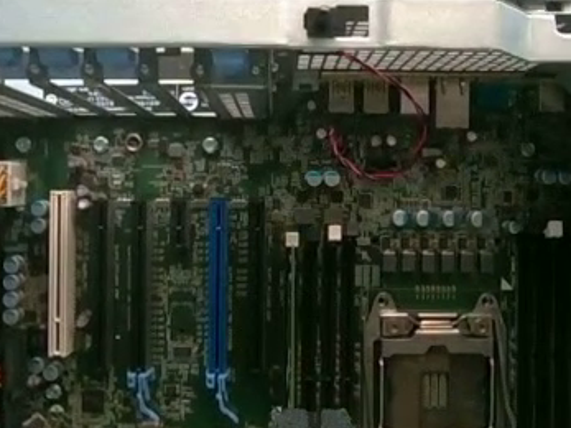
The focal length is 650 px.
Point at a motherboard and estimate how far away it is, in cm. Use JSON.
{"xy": [224, 287], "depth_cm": 34.1}
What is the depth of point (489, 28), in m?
0.199
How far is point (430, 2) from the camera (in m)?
0.198
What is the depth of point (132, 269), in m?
0.345
